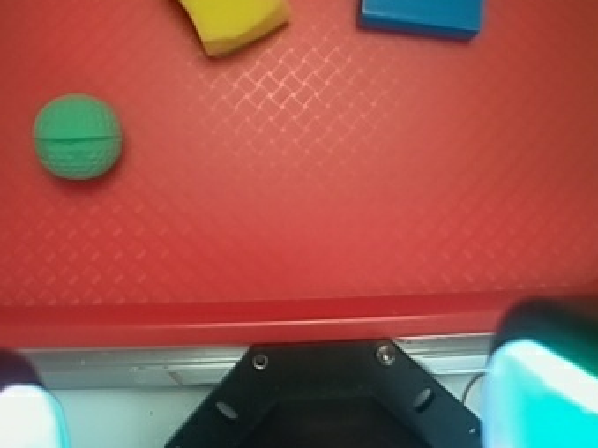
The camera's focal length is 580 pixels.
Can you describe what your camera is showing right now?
I see a red textured surface with a round green object, part of a yellow piece and part of a blue block on it, with a black bracket-like part and blurry cyan-tipped fingers along the bottom of the view.
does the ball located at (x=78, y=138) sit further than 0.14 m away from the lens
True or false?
True.
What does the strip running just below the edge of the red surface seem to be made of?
Silvery metal, possibly aluminium
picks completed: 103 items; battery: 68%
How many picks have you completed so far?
I have completed 103 picks so far.
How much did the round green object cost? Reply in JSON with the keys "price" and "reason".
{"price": null, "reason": "I can't tell what it cost from the image."}
